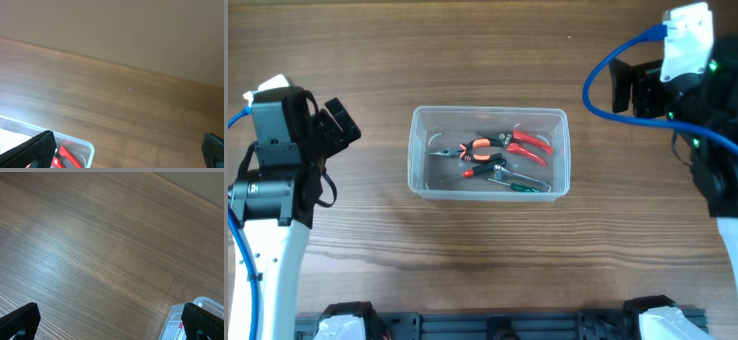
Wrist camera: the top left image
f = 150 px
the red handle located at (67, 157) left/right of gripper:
Left.
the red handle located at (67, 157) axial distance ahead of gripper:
22 cm.
